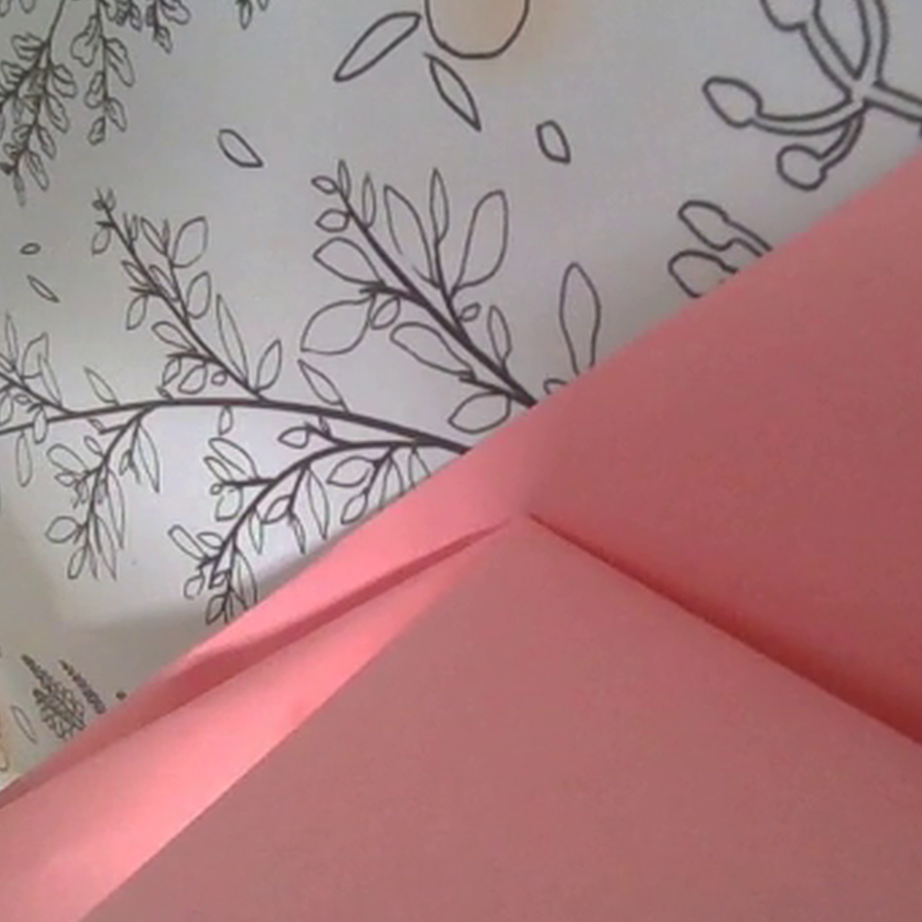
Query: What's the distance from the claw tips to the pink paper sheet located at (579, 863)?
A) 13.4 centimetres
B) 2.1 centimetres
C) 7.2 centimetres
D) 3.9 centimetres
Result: D
